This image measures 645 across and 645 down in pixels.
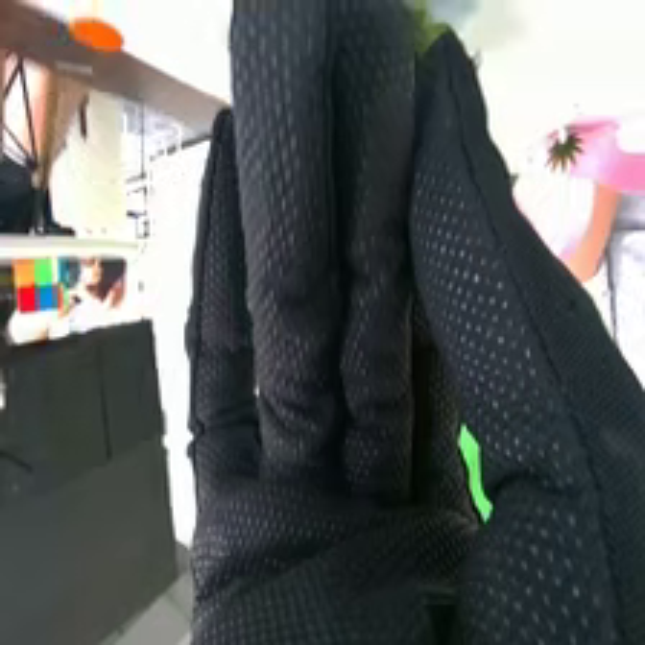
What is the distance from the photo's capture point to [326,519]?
2.98 inches
